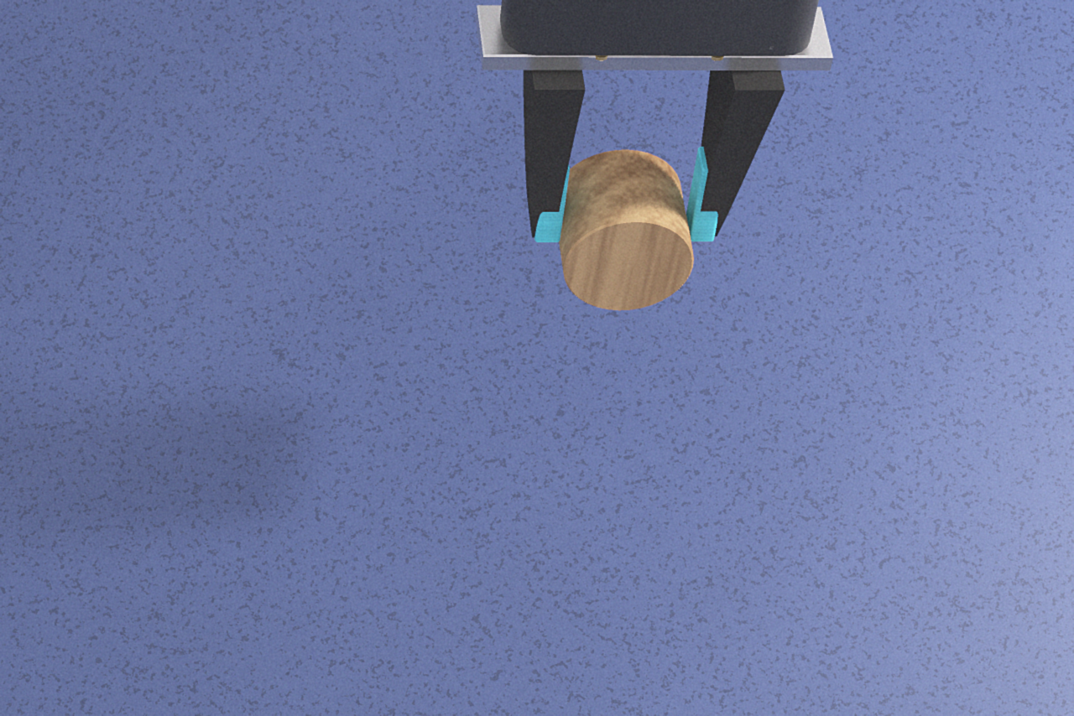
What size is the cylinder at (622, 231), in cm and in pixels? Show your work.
Real size: about 5.0 cm
Opposite edges: (609, 151), (635, 309)
Size in the image = sqrt((635 - 609)^2 + (309 - 151)^2) = 160 px
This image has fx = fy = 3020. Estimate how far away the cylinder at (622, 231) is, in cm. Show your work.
Depth = focal length * real size / size in the image = 3020 * 5.0 / 160 = 94.4 cm
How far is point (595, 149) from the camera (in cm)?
108.2
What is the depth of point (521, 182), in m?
1.074
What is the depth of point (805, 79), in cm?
109.9
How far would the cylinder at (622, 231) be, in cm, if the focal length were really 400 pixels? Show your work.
Depth = focal length * real size / size in the image = 400 * 5.0 / 160 = 12.5 cm
